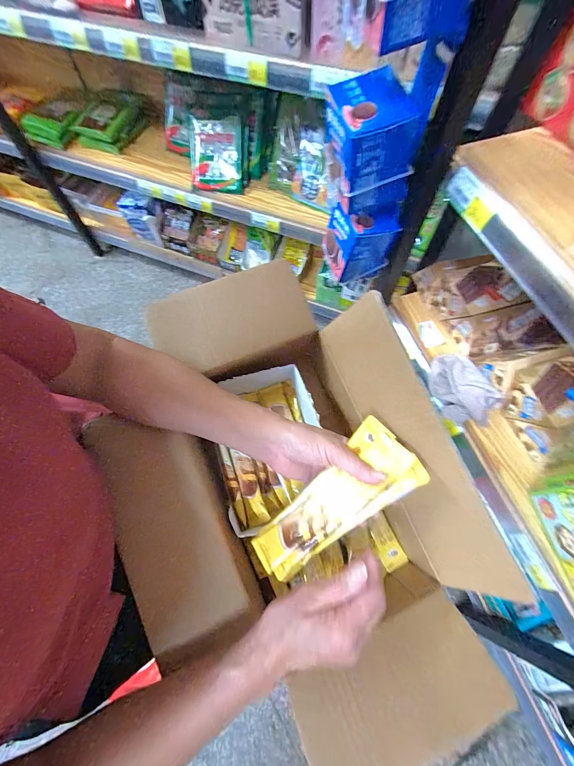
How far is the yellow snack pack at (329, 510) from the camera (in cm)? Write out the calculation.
Endpoints: (401, 443), (269, 575)
Actual span ≈ 18.9 cm
Apparent span = √((401 − 269)² + (575 − 443)²) = 187 px
Focal length ≈ 310 px
Depth = focal length × actual span ÷ apparent span = 310 × 18.9 ÷ 187 = 31.3 cm
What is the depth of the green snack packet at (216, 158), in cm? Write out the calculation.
Endpoints: (223, 116), (224, 193)
Actual span ≈ 18.4 cm
Apparent span = √((224 − 223)² + (193 − 116)²) = 77 px
Depth = focal length × actual span ÷ apparent span = 310 × 18.4 ÷ 77 = 74.1 cm
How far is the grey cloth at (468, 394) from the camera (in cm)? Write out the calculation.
Endpoints: (430, 393), (500, 394)
Actual span ≈ 12.4 cm
Apparent span = √((500 − 430)² + (394 − 393)²) = 70 px
Depth = focal length × actual span ÷ apparent span = 310 × 12.4 ÷ 70 = 54.9 cm
